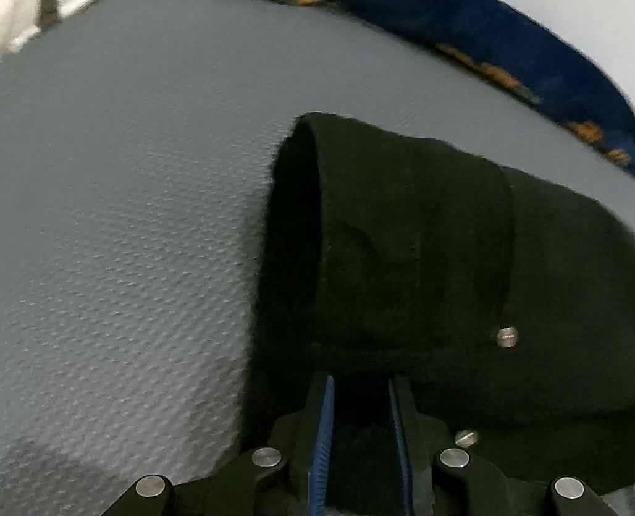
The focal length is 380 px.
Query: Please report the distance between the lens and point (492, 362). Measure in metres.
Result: 0.127 meters
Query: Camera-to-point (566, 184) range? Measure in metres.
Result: 0.367 meters
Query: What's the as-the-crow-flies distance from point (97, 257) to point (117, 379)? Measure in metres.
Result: 0.062 meters
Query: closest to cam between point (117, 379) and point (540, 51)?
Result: point (117, 379)
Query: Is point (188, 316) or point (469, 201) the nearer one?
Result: point (469, 201)
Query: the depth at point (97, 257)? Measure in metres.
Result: 0.165 meters
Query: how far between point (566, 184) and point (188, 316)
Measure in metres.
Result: 0.412 meters
